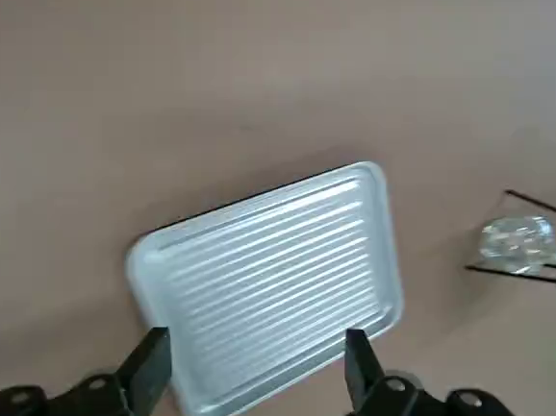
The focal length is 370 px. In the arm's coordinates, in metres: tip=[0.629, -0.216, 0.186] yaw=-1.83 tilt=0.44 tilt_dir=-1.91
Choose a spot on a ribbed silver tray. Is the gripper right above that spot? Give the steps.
Ribbed silver tray: pixel (257, 283)
Spot straight below the gripper: (183, 249)
Offset right in the image: about 0.069 m
Offset up in the image: about -0.043 m
Image right, in the arm's axes = (cos(yaw), sin(yaw)) = (cos(-1.83), sin(-1.83)) = (-0.256, -0.967)
Image up, in the arm's axes = (-sin(yaw), cos(yaw)) = (0.967, -0.256)
Move = offset right * image right + offset up * image up = 0.069 * (-0.256, -0.967) + (-0.043) * (0.967, -0.256) = (-0.059, -0.056) m
Target = tip + move = (0.629, -0.216) + (-0.059, -0.056) = (0.570, -0.272) m
Distance to move = sqrt((-0.059)^2 + (-0.056)^2) = 0.081 m
Lined up (within 0.02 m)? 0.081 >= 0.02, so no
